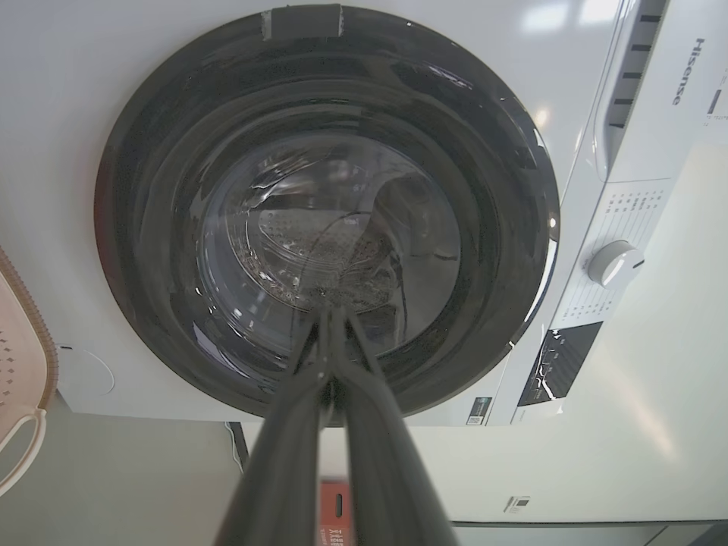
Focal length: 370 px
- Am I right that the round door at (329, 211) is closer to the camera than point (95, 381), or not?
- yes
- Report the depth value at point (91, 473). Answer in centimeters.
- about 67.6 centimeters
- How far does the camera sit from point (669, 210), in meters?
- about 0.507 meters
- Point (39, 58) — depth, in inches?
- about 13.2 inches
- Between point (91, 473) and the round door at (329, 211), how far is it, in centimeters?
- about 72.8 centimeters
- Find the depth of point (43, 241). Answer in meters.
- about 0.428 meters
